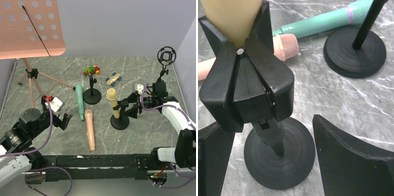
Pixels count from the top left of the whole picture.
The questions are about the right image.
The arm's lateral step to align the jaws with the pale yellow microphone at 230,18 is 2.1 centimeters left.
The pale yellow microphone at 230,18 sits 9.4 centimeters from the camera.
